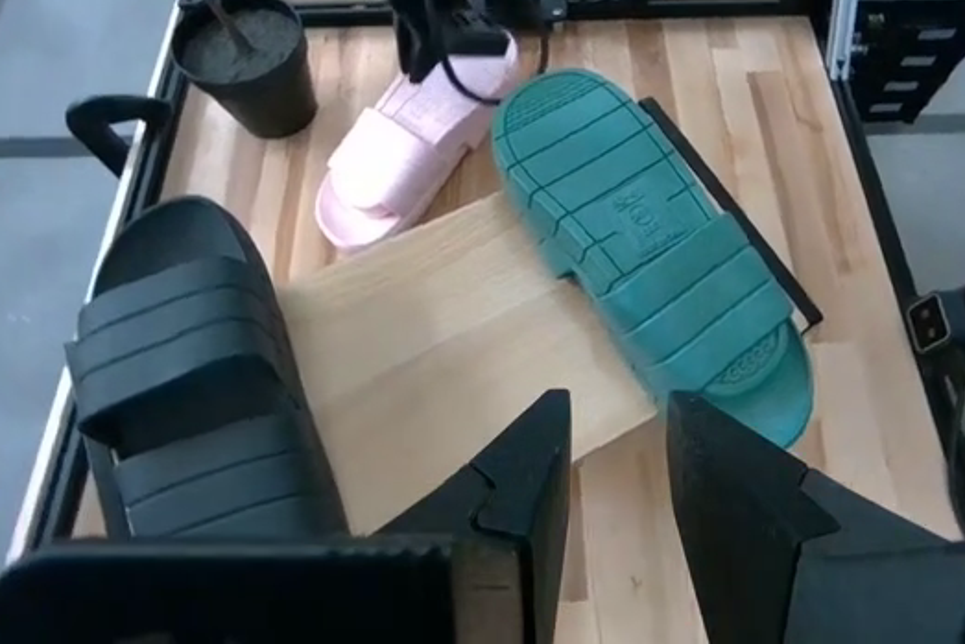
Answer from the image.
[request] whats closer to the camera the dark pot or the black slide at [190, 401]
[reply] black slide
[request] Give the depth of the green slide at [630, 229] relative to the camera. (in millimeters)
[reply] 359
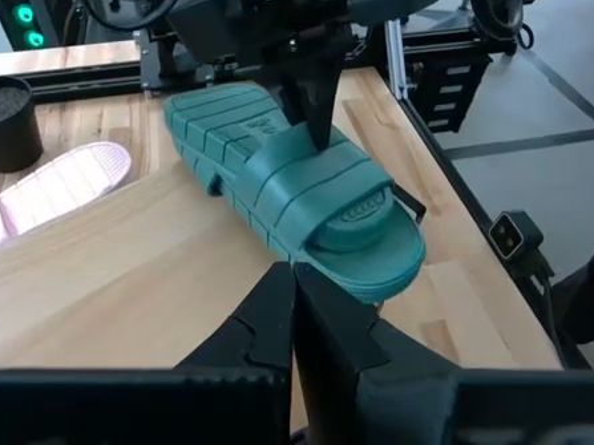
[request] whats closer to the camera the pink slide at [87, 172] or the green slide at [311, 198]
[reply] green slide
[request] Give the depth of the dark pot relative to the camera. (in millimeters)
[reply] 566
